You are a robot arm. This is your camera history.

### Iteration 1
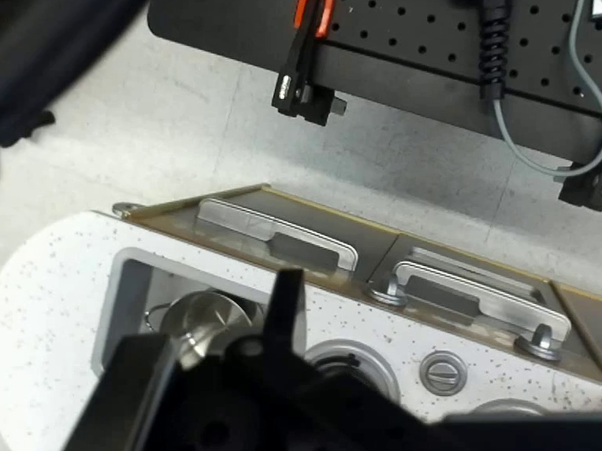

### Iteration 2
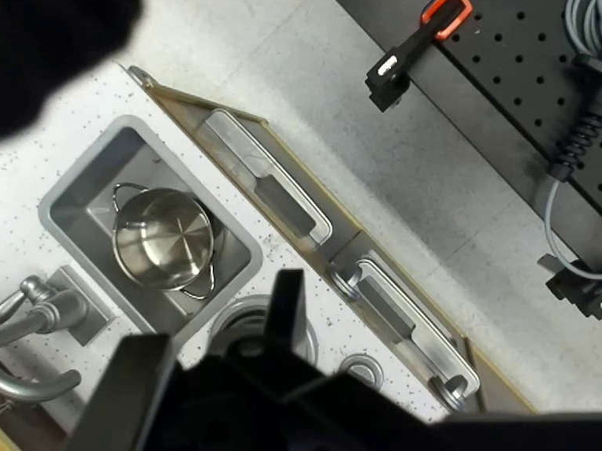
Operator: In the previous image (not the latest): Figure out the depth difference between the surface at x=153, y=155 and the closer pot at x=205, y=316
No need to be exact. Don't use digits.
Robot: Six hundred forty-seven millimetres
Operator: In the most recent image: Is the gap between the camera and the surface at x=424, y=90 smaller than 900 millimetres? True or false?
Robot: True
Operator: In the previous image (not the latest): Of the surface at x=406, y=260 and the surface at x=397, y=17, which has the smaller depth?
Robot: The surface at x=397, y=17
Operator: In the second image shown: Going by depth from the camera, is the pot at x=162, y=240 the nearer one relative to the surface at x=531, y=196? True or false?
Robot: False
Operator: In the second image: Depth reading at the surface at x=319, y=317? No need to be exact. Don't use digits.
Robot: Six hundred eighty-five millimetres
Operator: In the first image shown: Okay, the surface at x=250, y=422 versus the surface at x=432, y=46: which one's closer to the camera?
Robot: The surface at x=250, y=422
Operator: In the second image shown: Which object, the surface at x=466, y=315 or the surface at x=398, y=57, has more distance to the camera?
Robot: The surface at x=466, y=315
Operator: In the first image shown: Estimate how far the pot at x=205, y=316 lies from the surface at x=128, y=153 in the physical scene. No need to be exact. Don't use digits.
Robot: Seven hundred eighty-one millimetres
